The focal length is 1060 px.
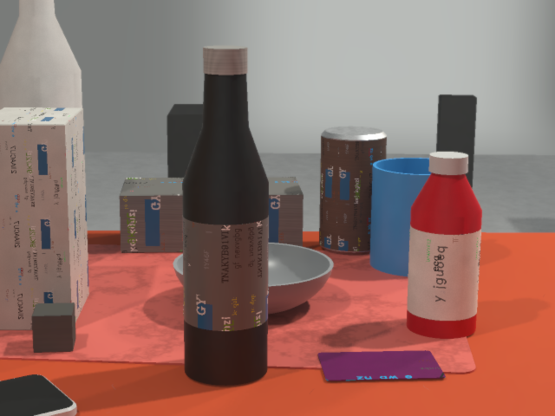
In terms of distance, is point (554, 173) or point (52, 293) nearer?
point (52, 293)

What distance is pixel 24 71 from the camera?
947mm

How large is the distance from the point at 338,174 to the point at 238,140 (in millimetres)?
347

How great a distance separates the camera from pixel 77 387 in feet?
2.411

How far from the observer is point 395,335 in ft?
2.751

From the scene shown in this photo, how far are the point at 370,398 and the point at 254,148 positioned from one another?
0.616 ft

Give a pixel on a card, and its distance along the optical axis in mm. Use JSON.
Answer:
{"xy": [380, 366], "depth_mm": 773}

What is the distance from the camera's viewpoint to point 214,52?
0.701m

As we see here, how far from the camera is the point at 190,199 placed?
718mm

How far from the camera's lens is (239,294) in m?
0.724

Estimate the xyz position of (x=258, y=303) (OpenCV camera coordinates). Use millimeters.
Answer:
(-13, 67, 736)

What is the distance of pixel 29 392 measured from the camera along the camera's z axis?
27.80 inches

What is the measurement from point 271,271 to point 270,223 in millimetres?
120

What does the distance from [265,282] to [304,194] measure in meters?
3.807

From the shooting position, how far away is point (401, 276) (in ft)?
3.273

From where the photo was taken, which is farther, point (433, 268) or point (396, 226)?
point (396, 226)

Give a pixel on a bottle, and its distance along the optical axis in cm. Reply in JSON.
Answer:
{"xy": [444, 251], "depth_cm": 81.7}

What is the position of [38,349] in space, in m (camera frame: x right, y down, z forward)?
(-0.179, 0.106, 0.794)

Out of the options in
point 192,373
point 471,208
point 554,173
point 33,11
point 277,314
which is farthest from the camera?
point 554,173
